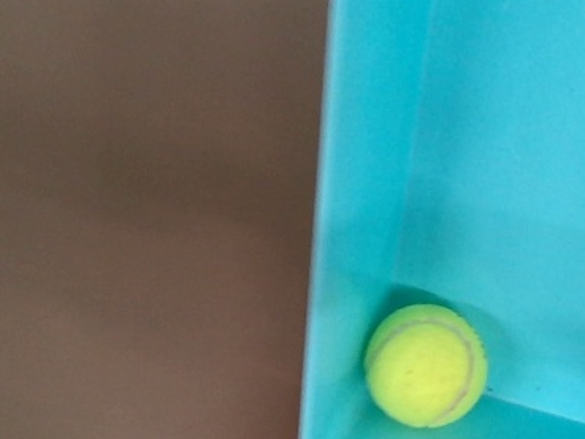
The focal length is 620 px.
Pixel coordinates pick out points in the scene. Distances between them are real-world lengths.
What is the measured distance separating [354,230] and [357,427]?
0.114 m

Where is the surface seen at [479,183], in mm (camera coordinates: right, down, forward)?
(94, -19, 302)

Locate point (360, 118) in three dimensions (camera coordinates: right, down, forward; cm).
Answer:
(2.8, -4.1, 25.0)

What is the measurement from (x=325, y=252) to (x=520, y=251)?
0.114 m

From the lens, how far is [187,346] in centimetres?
43.2

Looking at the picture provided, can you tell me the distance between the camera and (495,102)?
0.936ft

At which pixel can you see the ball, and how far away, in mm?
[424,366], 295 mm

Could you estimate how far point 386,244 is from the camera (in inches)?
12.53

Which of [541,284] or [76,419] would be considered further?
[76,419]

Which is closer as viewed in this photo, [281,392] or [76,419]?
[281,392]

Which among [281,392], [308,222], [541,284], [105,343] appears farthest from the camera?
[105,343]

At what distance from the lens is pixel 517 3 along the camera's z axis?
10.53 inches

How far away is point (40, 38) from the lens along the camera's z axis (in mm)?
394

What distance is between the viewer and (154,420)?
1.559 feet

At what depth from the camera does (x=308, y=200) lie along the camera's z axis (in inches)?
13.75

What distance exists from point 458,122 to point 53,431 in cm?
43.5

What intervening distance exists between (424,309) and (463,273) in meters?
0.034

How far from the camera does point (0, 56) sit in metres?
0.413
